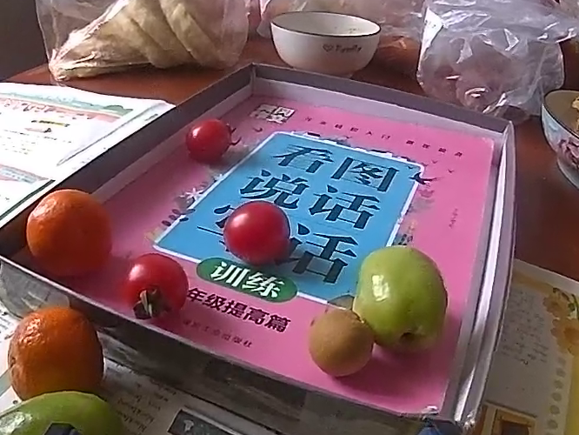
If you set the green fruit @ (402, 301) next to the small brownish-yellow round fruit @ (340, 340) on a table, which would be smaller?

the small brownish-yellow round fruit

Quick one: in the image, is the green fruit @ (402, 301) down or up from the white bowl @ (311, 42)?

down

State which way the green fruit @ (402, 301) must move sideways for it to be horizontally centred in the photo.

left

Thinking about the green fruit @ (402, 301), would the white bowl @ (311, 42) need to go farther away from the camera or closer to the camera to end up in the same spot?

closer

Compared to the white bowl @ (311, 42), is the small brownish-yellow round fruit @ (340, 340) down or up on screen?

down

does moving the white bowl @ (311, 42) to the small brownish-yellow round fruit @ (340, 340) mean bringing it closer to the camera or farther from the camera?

closer

